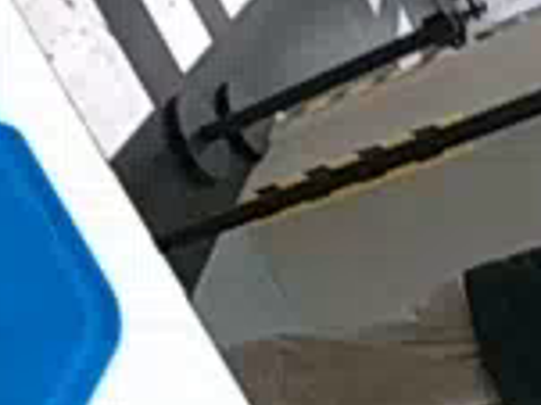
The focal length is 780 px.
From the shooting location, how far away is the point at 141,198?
2.138 meters

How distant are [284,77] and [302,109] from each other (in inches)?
18.97

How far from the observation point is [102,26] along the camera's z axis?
2250 mm

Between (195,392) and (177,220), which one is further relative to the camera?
(177,220)

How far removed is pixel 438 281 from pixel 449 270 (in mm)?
52

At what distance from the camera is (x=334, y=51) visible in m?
4.709

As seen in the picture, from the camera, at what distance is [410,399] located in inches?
61.51

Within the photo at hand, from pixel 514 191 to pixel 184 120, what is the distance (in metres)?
1.053

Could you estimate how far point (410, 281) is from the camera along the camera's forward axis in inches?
103.93

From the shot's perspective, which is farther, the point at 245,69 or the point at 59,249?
the point at 245,69

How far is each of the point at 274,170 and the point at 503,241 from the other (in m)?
0.795

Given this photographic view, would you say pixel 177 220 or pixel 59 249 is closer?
pixel 59 249

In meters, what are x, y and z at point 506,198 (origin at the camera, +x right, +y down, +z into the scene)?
(0.727, -0.017, 2.492)

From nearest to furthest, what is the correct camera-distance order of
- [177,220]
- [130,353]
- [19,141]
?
[19,141], [130,353], [177,220]

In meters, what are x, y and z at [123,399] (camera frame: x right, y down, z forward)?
(-0.097, 0.128, 0.511)

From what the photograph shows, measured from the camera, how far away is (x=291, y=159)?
278.8 cm

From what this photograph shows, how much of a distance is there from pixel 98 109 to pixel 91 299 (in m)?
1.773

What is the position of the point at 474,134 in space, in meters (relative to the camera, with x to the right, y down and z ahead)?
(0.417, -0.144, 1.638)

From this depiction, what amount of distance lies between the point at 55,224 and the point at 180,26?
2.508 m

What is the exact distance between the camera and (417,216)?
257.2 centimetres

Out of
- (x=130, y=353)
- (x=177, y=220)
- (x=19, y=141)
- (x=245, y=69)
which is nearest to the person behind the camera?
(x=19, y=141)

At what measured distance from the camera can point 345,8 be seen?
5.472 m

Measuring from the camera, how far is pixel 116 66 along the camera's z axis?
225.0cm
